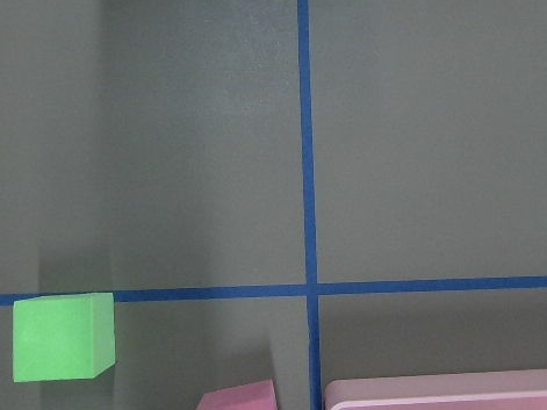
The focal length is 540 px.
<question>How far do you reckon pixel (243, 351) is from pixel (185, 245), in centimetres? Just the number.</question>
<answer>10.5</answer>
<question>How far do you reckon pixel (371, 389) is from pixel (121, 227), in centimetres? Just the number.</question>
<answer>25.0</answer>
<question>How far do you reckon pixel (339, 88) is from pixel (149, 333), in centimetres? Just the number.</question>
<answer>27.6</answer>
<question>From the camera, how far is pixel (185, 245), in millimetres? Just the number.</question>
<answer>475</answer>
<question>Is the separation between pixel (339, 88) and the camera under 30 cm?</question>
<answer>no</answer>
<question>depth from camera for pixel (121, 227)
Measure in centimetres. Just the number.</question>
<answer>47.6</answer>
